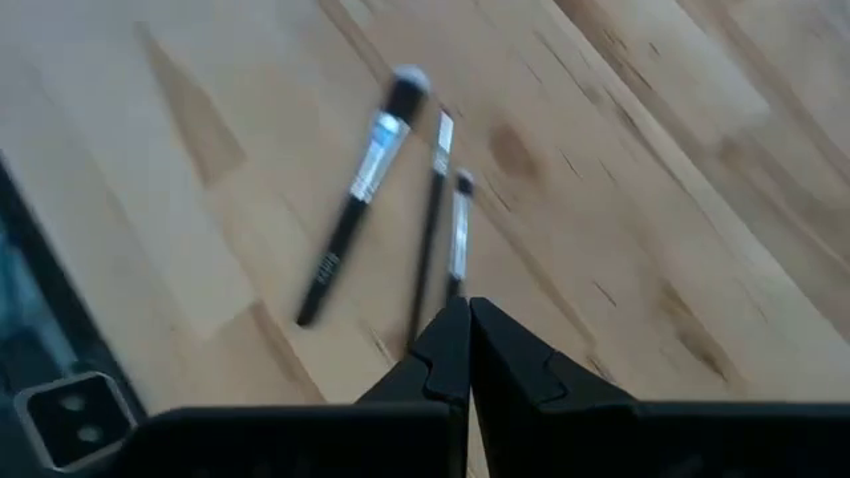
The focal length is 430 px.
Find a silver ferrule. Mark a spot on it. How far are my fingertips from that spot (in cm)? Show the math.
Where the fingertips would meet: pixel (474, 313), depth: about 10.9 cm
Silver ferrule: pixel (391, 130), depth: about 22.7 cm
Forward = object depth - fingertip depth = 22.7 - 10.9 = 11.8 cm
Right of the fingertips: about -3.3 cm
Down from the fingertips: about -7.6 cm
Total distance = sqrt(forward^2 + right^2 + down^2) = sqrt(11.8^2 + (-3.3)^2 + (-7.6)^2) = 14.4 cm
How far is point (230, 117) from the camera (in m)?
0.246
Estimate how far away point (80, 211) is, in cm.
25.8
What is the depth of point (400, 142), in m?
0.230
